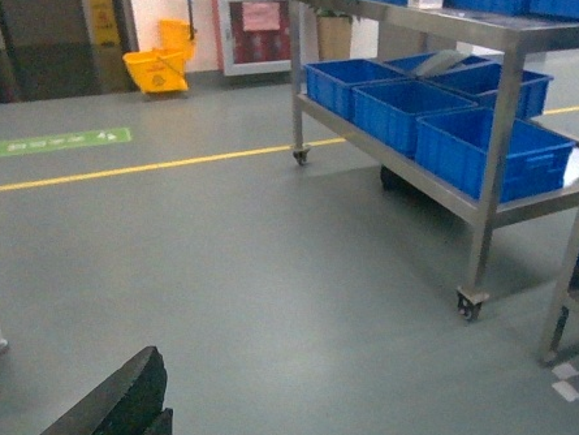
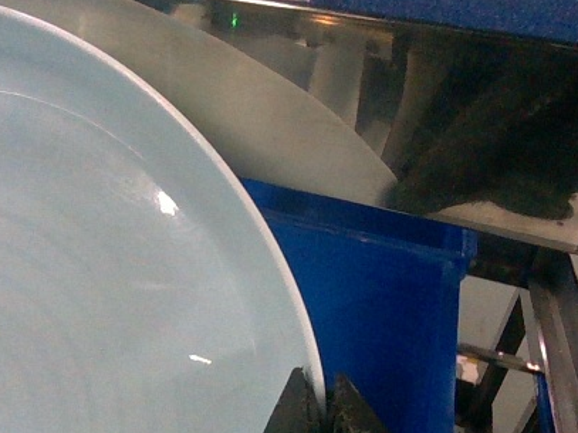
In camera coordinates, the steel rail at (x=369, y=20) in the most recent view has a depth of 0.12 m.
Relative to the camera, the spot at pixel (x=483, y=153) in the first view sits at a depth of 1.51 m.
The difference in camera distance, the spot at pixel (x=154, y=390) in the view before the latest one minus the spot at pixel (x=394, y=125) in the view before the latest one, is -1.85 m.
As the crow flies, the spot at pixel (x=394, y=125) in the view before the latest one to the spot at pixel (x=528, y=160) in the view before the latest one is 0.58 m.
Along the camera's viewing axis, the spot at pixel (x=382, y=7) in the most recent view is 0.12 m out.
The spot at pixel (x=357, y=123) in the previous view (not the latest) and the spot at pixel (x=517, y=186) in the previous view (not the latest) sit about 0.89 m from each other.
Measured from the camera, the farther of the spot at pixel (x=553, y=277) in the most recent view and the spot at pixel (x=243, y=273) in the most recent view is the spot at pixel (x=553, y=277) in the most recent view.
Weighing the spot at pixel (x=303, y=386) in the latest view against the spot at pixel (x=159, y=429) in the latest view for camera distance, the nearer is the spot at pixel (x=303, y=386) in the latest view.
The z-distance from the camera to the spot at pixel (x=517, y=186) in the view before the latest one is 1.52 m.
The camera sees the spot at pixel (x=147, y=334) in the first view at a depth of 1.69 m.
